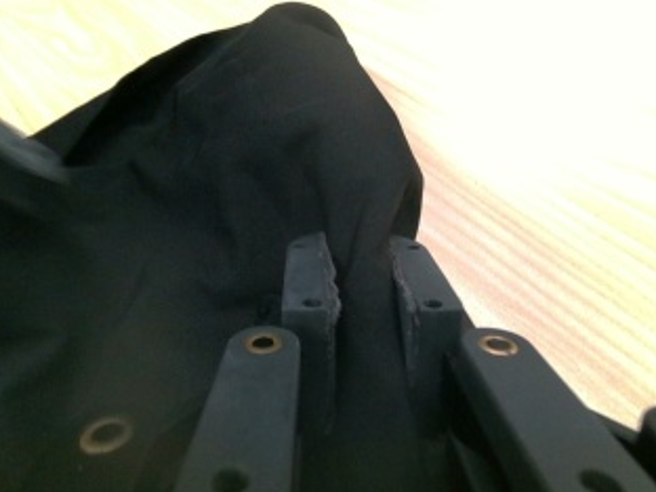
Distance of the spot at <440, 375> relative to the black cloth at pixel <289, 120> in millimeters? No need to be exact. 119 millimetres.
Distance of the spot at <568, 32> relative to the spot at <272, 162> in millimeters? No need to be exact. 184 millimetres.
Distance of the spot at <375, 22> relative to the spot at <591, 284> in millimeters? No need to be exact. 195 millimetres.
Distance of the spot at <83, 268> relative to the spot at <436, 123> in millimeters? No need to be exact. 169 millimetres.
How much farther away does the spot at <436, 123> sit than the black cloth at pixel <289, 120> in millimeters? No need to be exact. 45 millimetres.
the depth at the spot at <375, 22> in millimeters? No need to be exact. 273 millimetres.
nearer the camera? the spot at <83, 268> or the spot at <568, 32> The spot at <83, 268>.
Camera distance of the spot at <591, 284> in millimeters? No need to be exact. 163 millimetres.
